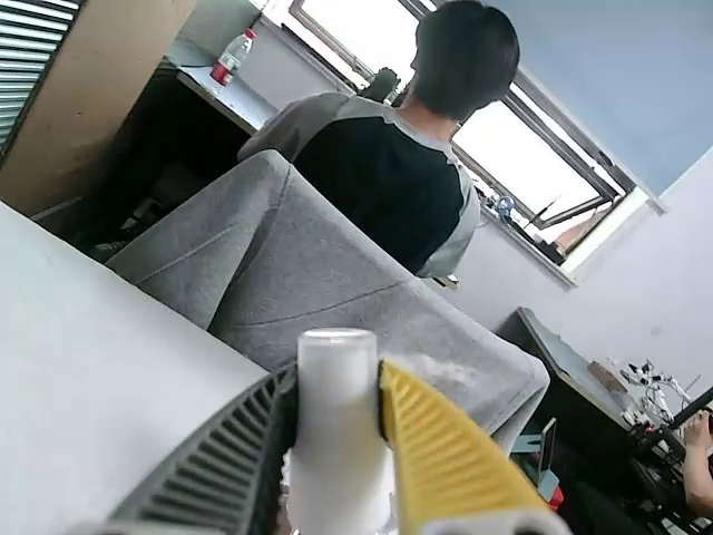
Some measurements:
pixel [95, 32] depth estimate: 81.5 cm
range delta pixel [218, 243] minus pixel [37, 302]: 9.9 cm
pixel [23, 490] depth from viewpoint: 29.7 cm
